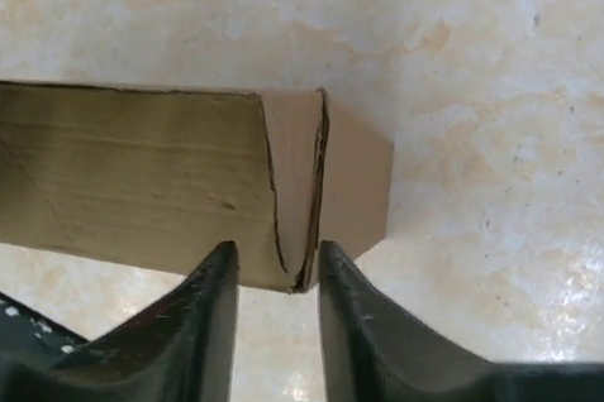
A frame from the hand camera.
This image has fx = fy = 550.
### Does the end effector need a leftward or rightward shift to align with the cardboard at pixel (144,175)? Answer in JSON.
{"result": "left"}

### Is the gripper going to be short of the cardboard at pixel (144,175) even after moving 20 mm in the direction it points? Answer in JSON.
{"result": true}

